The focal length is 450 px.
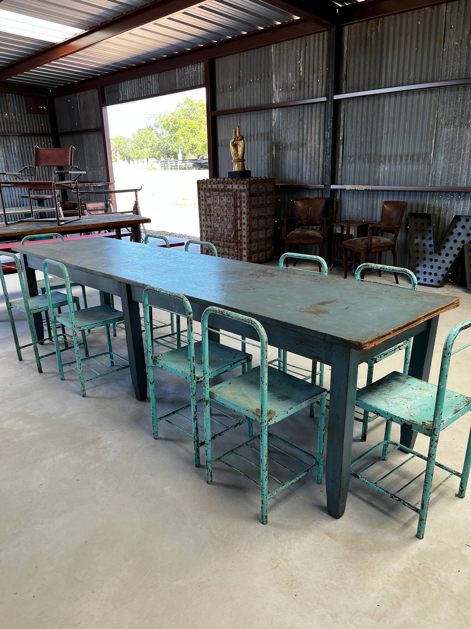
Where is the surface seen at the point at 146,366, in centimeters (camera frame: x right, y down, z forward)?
(-65, 38, 329)

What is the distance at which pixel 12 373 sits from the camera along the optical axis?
12.5 feet

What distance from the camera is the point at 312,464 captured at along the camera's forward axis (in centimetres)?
247

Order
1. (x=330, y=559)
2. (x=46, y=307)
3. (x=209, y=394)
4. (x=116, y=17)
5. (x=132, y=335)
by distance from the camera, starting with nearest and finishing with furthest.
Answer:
(x=330, y=559), (x=209, y=394), (x=132, y=335), (x=46, y=307), (x=116, y=17)

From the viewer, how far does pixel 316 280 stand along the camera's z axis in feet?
9.46

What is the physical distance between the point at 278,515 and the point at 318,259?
66.1 inches

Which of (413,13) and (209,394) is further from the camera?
(413,13)

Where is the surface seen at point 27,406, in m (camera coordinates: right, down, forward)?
(-1.51, 0.66, 3.27)

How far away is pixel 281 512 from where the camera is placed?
2.18 metres

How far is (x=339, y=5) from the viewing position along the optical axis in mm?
6508

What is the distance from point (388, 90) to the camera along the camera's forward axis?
6.37m

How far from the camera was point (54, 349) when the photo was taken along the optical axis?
4.27 metres

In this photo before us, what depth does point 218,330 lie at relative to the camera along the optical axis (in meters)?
2.90

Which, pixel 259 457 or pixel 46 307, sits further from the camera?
pixel 46 307

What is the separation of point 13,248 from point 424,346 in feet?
12.5

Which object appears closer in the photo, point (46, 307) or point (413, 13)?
point (46, 307)

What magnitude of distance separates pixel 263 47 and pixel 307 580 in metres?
8.22

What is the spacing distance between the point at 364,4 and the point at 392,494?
678 cm

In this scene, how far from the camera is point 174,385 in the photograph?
139 inches

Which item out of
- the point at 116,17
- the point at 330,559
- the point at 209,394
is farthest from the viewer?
the point at 116,17

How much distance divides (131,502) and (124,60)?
33.1ft

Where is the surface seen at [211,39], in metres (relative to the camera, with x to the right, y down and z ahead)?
(-0.44, -5.03, 8.27)

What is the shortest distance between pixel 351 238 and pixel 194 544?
235 inches
